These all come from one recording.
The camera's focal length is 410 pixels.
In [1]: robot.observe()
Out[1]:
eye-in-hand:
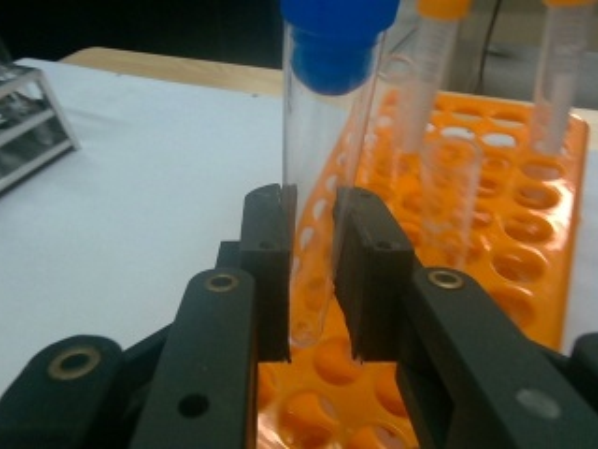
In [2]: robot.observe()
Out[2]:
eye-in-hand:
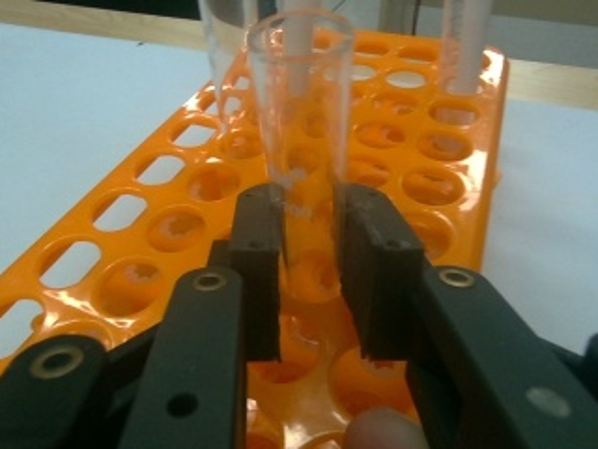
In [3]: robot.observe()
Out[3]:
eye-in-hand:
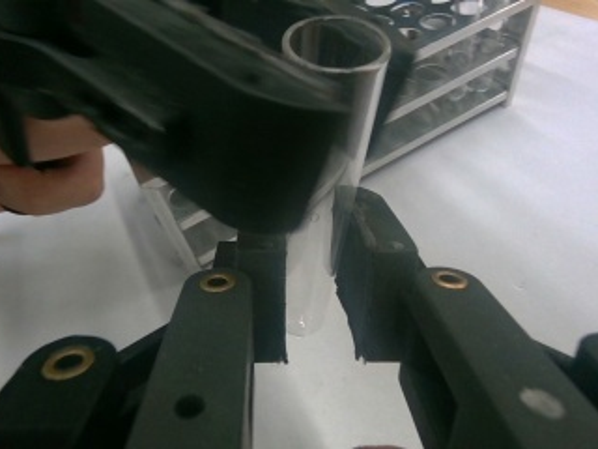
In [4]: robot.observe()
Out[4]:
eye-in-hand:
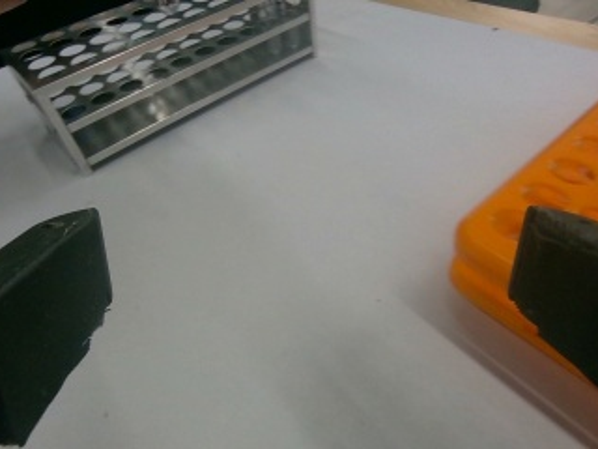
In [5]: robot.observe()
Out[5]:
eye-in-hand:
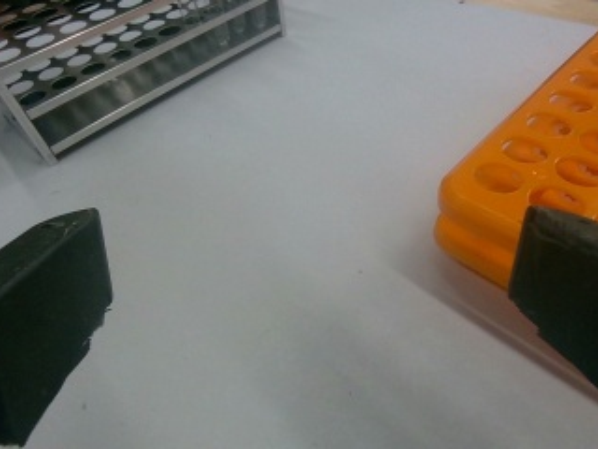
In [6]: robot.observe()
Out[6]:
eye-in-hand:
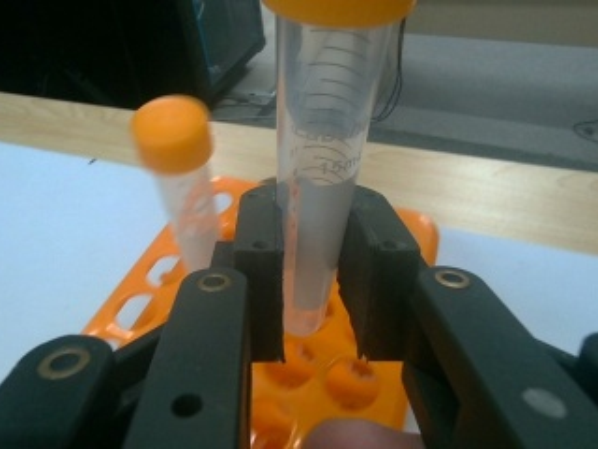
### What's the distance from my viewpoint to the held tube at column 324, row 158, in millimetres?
73 mm

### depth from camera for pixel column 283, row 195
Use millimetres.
85 mm

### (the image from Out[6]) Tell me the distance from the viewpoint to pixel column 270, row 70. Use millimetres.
1955 mm

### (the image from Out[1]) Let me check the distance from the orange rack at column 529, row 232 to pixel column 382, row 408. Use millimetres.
104 mm

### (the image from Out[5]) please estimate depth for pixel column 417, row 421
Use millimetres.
153 mm

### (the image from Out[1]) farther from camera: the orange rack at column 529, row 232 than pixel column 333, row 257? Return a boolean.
true

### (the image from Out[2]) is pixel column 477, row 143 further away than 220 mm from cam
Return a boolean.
false

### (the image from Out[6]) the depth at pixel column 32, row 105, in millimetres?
443 mm

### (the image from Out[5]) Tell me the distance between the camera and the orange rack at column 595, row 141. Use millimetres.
177 mm

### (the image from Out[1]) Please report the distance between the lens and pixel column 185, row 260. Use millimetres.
248 mm

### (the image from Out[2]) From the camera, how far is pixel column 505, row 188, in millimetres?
207 mm

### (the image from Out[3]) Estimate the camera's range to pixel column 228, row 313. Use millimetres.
66 mm

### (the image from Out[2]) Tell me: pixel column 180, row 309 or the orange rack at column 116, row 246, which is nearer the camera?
pixel column 180, row 309

